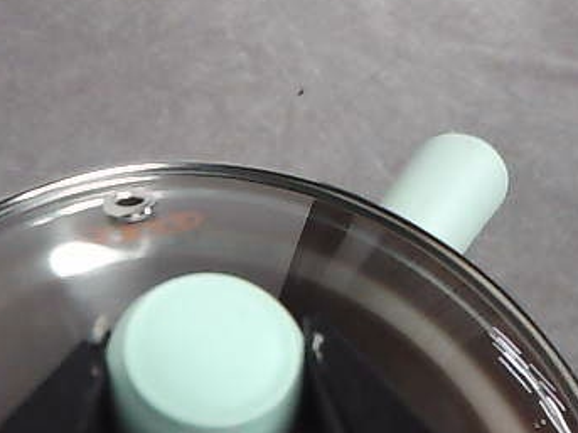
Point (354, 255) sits 189 millimetres from the camera.
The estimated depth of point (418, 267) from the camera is 185 millimetres.
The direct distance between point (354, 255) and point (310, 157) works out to 238 millimetres.
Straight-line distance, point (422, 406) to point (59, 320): 84 millimetres.
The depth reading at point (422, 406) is 174 millimetres.
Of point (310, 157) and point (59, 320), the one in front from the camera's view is point (59, 320).
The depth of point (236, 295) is 120 millimetres.
